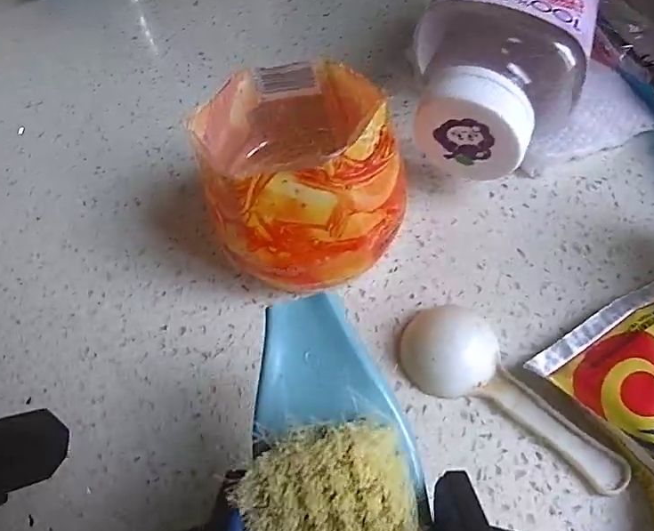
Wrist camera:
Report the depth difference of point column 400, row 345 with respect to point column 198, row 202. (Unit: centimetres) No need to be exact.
Roughly -5 cm
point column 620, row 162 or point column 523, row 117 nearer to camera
Point column 523, row 117
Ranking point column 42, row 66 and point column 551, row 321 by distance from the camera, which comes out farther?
Point column 42, row 66
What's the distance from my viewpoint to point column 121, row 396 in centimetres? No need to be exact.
Roughly 18 cm
